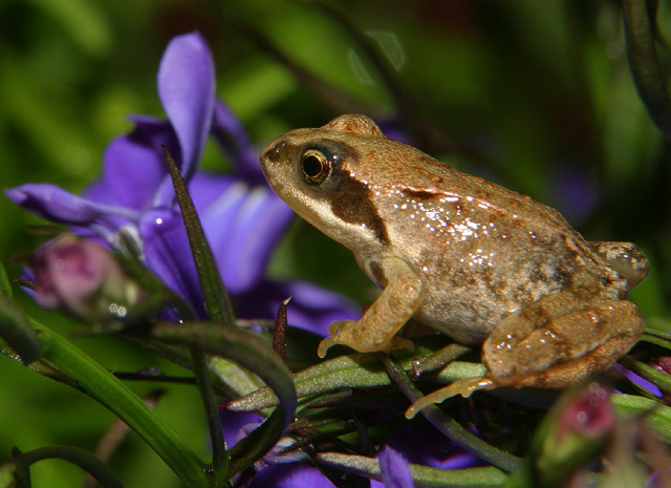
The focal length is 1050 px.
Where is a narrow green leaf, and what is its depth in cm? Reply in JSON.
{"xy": [352, 374], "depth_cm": 5.0}
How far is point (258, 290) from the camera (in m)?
0.071
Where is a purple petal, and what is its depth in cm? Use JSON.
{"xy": [188, 94], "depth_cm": 6.1}
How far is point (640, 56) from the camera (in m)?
0.056
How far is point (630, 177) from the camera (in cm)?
7.2
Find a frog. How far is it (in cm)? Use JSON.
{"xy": [458, 259], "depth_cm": 6.0}
